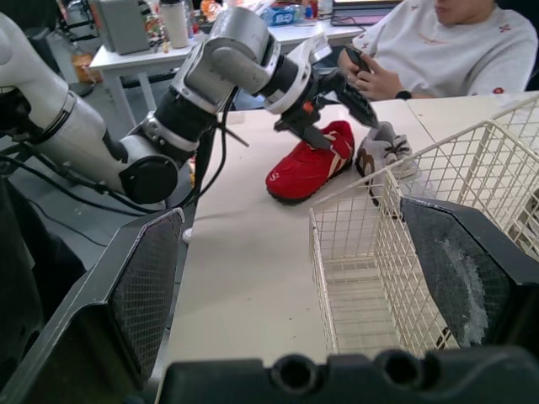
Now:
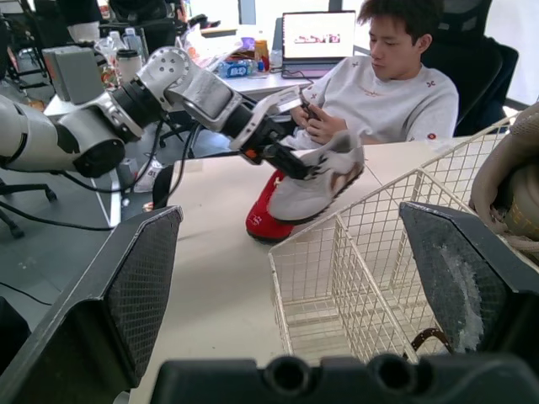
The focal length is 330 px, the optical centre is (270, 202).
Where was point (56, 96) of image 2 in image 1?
[103, 46]
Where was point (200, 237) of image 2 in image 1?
[241, 190]
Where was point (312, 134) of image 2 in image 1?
[361, 87]
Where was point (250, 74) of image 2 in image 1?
[297, 21]
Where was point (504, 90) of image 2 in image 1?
out of view
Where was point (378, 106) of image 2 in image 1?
[438, 56]
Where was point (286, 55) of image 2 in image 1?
[337, 0]
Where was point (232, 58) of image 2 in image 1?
[278, 4]
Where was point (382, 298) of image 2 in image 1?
hidden
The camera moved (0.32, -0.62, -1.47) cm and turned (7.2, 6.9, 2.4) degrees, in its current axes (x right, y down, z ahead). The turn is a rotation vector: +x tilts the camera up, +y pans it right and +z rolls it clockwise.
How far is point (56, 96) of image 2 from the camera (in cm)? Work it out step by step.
In image 1: (103, 46)
Lens distortion: small
Corrected for the turn = (103, 46) rotated by (-7.2, -6.9, -2.4) degrees = (54, 93)
Parallax in y = 93 − 96 = -3 px, too small to triangulate
Estimated depth ≈ 120.2 cm
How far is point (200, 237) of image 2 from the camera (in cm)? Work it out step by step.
In image 1: (241, 190)
Lens distortion: small
Corrected for the turn = (241, 190) rotated by (-7.2, -6.9, -2.4) degrees = (200, 234)
Parallax in y = 234 − 237 = -3 px, too small to triangulate
Estimated depth ≈ 48.6 cm
